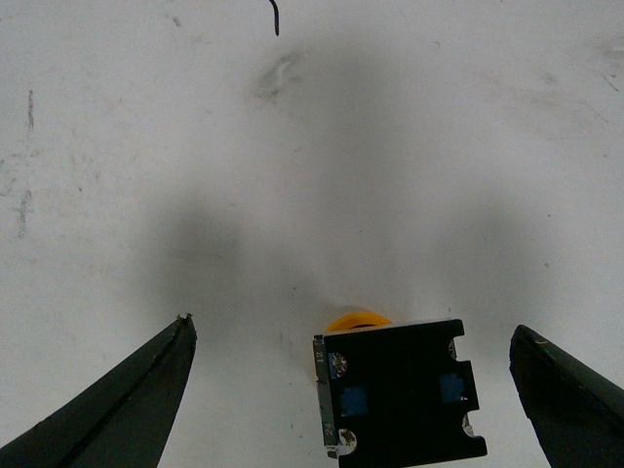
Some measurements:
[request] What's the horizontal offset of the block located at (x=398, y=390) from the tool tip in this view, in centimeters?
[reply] 1 right
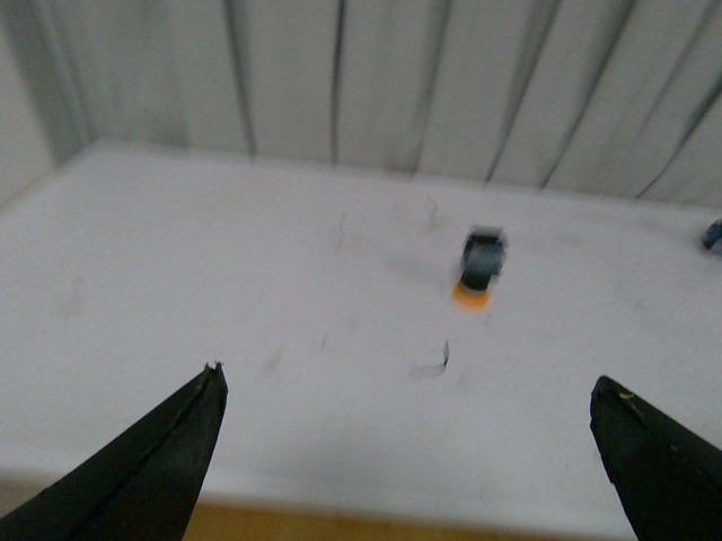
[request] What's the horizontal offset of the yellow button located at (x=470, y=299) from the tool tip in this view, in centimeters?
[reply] 10 right
